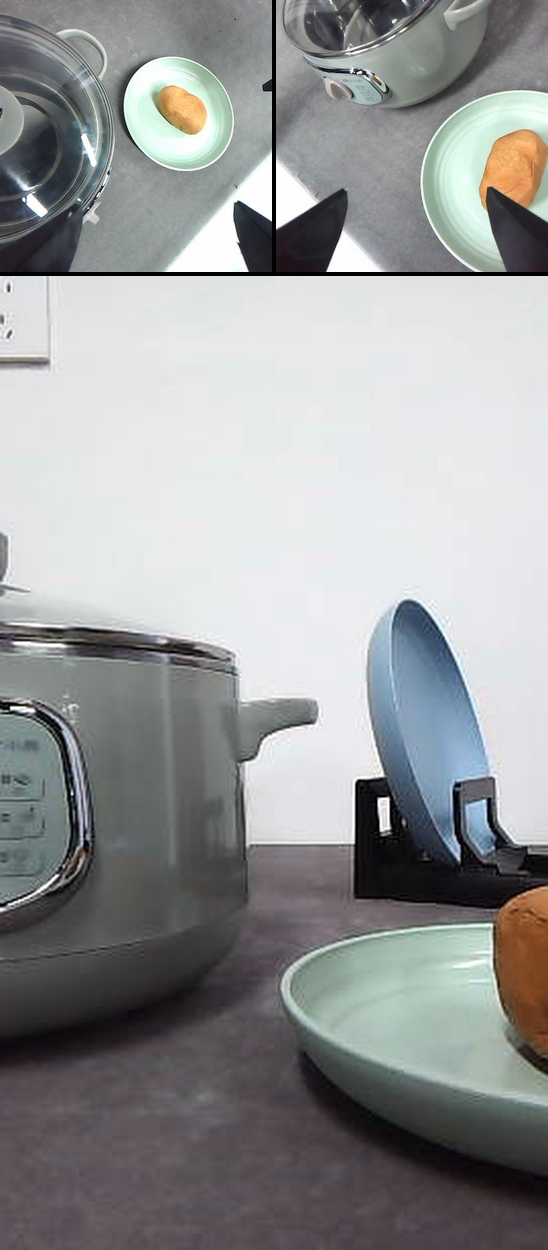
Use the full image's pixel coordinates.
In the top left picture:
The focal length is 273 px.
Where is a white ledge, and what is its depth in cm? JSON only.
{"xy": [262, 205], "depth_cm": 50.5}
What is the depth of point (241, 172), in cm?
50.8
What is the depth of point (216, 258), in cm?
45.3
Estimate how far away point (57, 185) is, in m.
0.358
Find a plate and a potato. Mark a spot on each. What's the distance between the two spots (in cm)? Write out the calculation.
Plate: pixel (148, 129), depth ≈ 46.5 cm
Potato: pixel (183, 108), depth ≈ 44.1 cm
Offset across the image ≈ 6.5 cm
Depth offset = 46.5 - 44.1 = 2.4 cm
Straight-line distance = √(offset across the image² + depth offset²) = √(6.5² + 2.4²) = 6.9 cm
